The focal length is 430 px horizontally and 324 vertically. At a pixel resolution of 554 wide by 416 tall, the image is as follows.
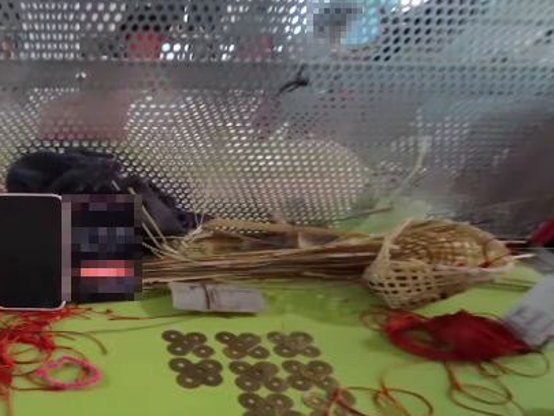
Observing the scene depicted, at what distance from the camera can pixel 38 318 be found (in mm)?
388

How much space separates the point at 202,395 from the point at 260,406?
50 millimetres

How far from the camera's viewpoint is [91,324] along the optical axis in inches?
15.81

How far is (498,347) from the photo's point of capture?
0.496 m

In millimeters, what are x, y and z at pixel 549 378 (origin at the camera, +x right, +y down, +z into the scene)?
(249, 218, 499)

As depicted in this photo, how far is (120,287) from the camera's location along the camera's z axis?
0.446 metres

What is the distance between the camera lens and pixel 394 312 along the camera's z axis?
0.562 meters

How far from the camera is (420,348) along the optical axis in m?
0.498

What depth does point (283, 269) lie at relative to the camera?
574 millimetres

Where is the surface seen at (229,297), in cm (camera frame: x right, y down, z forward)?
(-4.3, 12.3, 48.5)

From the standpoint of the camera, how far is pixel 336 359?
449mm

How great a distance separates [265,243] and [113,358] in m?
0.320

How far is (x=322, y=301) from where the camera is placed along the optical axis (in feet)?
1.810

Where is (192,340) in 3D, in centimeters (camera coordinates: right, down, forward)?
(-7.1, 17.0, 42.0)
